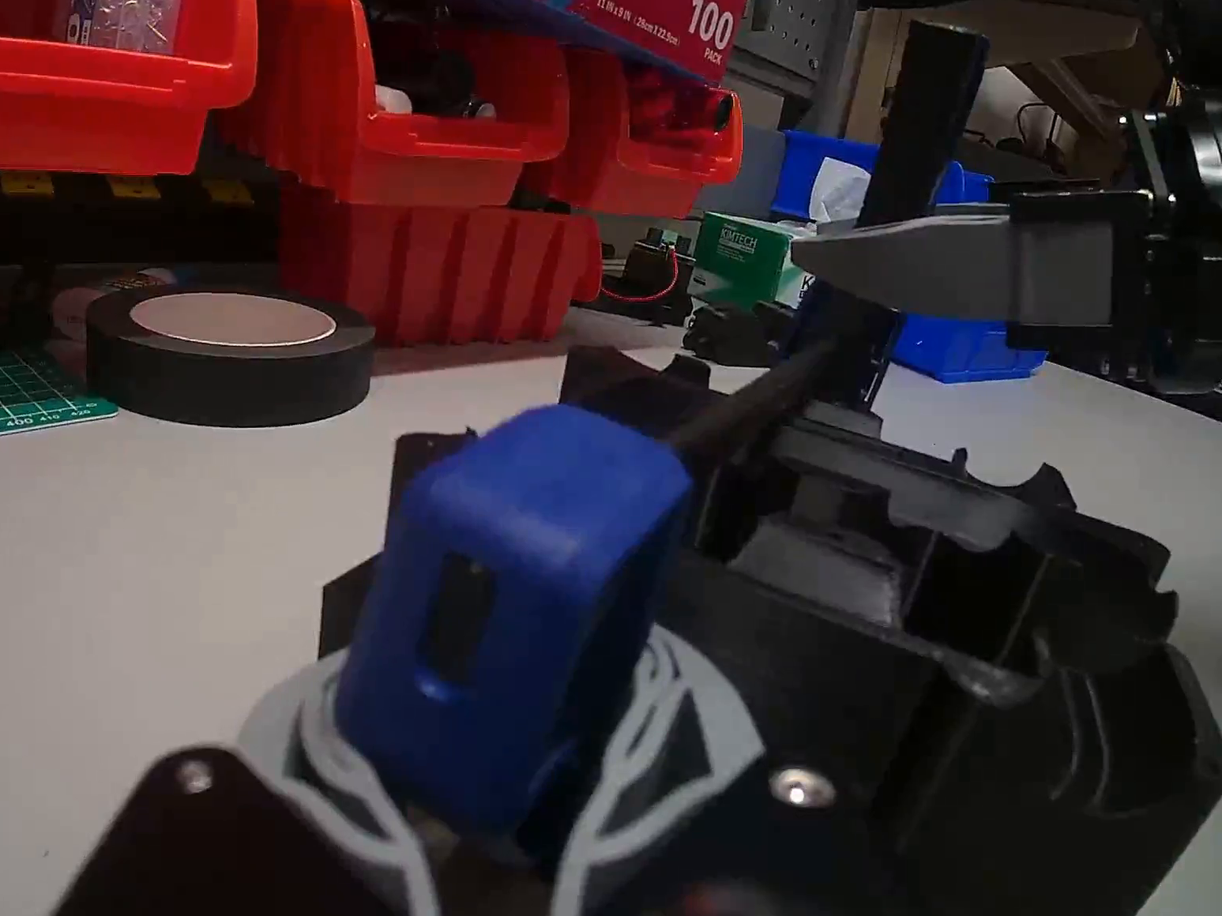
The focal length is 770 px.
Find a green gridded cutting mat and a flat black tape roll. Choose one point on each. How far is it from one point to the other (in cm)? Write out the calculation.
Green gridded cutting mat: at (18, 388), depth ≈ 25.7 cm
Flat black tape roll: at (230, 354), depth ≈ 25.4 cm
Gap across the image ≈ 8.0 cm
Depth gap = 25.7 - 25.4 = 0.3 cm
Distance = √(gap across the image² + depth gap²) = √(8.0² + 0.3²) = 8.0 cm
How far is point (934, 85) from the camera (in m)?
0.189
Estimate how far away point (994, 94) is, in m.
1.505
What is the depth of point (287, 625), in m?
0.167
